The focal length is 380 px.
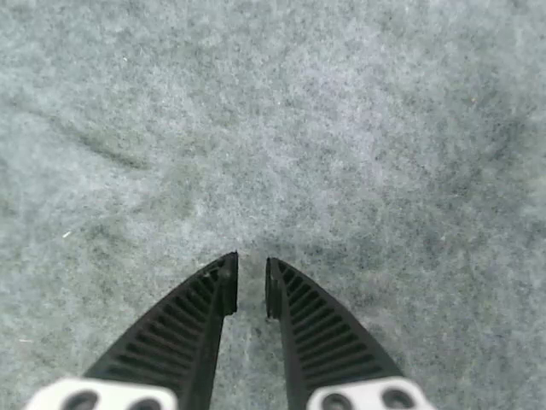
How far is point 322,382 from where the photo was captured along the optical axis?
82 millimetres

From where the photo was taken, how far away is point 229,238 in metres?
0.141

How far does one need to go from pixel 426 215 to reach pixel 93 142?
0.126 metres

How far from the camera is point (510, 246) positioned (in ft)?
0.468

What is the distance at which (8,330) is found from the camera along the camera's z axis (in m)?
0.135

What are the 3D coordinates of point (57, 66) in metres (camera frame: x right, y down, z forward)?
(-0.084, -0.053, 0.146)

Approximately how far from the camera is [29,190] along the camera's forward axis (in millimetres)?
140

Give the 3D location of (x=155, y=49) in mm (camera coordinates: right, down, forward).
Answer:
(-48, -59, 147)

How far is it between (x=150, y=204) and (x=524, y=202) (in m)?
0.139

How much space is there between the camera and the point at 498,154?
146mm

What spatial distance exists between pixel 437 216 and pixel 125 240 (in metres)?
0.115

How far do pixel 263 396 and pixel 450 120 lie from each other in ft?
0.403

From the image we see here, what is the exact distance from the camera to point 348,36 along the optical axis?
0.492 feet

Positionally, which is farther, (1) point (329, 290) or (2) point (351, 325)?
(1) point (329, 290)

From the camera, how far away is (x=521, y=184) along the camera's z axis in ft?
0.476

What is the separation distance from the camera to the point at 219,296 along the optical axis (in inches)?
4.18

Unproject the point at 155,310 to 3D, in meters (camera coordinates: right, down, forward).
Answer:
(-0.031, 0.026, 0.095)

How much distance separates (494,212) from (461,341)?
0.049 m

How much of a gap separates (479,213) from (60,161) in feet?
0.512

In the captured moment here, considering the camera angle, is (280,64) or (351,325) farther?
(280,64)

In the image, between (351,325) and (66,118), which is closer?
(351,325)
